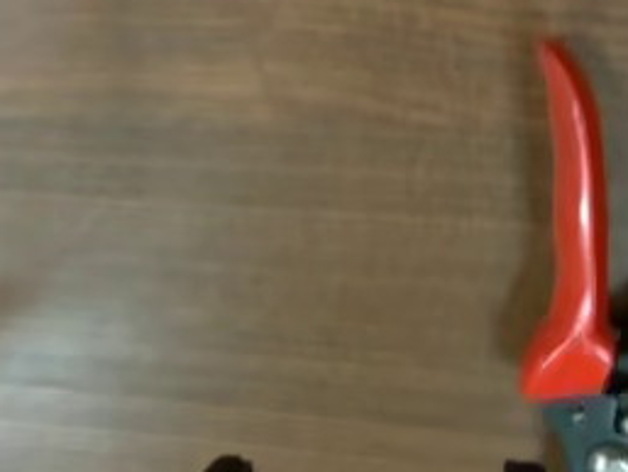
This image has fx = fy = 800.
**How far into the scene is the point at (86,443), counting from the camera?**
Approximately 24.8 cm.

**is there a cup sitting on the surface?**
no, there's no cup

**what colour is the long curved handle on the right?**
bright red

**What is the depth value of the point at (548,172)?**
That's 19.2 cm.

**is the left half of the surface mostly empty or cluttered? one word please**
empty

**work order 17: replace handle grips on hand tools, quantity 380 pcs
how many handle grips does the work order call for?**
the work order calls for 380 pcs.

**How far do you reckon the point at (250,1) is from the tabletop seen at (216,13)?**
The distance is about 0.9 cm.

